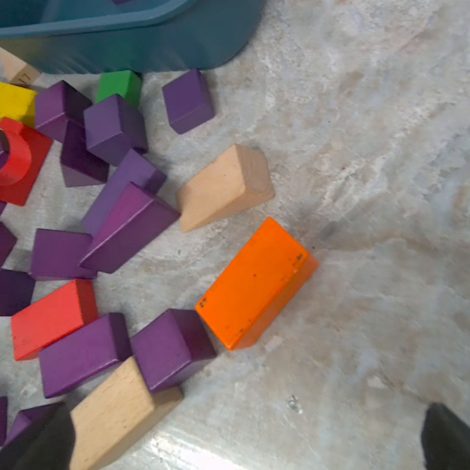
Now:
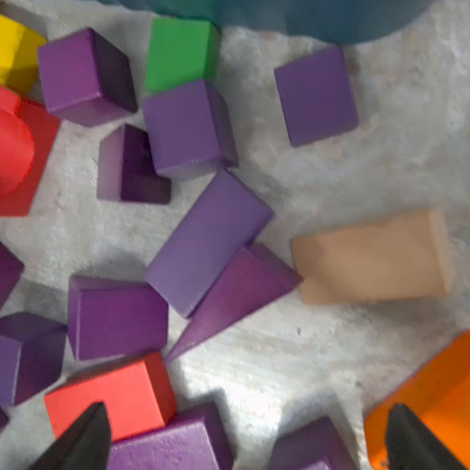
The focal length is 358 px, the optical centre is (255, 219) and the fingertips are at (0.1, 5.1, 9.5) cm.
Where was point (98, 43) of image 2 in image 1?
[68, 89]
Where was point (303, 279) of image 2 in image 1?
[181, 215]
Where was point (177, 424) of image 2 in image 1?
[91, 323]
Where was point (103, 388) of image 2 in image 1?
[47, 303]
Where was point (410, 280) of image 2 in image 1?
[229, 190]
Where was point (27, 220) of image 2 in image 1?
[24, 208]
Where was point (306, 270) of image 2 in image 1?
[182, 208]
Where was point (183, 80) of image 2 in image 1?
[107, 97]
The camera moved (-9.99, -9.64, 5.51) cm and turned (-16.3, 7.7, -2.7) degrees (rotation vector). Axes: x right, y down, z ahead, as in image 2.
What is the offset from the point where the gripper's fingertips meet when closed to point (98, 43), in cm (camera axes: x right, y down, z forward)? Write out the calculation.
In image 1: (68, 89)
Lens distortion: small
With the camera's turn undone = (68, 89) rotated by (16.3, -7.7, 2.7) degrees = (-30, -78)
Shift in x = -30 - 98 = -128 px
Pixels from centre = -30 - 255 = -285 px
Depth = (focal length * move right - pixels from centre * move ahead) / shift = (358 * (-9.99) - (-285) * 5.51) / (-128) = (-3576.42 - (-1570.35)) / (-128) = -2006.07 / (-128) = 15.7 cm
Right of the camera ~ -6.9 cm
Down from the camera ~ -7.2 cm
From the fingertips = (right, down, depth) - fingertips = (-6.9, -7.2, 15.7) - (0.1, 5.1, 9.5) = (-7.0, -12.3, 6.2) cm
Between the fingers? no
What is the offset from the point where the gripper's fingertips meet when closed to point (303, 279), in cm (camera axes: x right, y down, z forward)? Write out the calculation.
In image 1: (181, 215)
Lens distortion: small
With the camera's turn undone = (181, 215) rotated by (16.3, -7.7, 2.7) degrees = (127, 102)
Shift in y = 102 - 279 = -177 px
Pixels from centre = 102 - 219 = -117 px
Depth = (focal length * move down - pixels from centre * move ahead) / shift = (358 * (-9.64) - (-117) * 5.51) / (-177) = (-3451.12 - (-644.67)) / (-177) = -2806.45 / (-177) = 15.9 cm
Right of the camera ~ 2.1 cm
Down from the camera ~ 2.5 cm
From the fingertips = (right, down, depth) - fingertips = (2.1, 2.5, 15.9) - (0.1, 5.1, 9.5) = (2.0, -2.6, 6.4) cm
Between the fingers? no
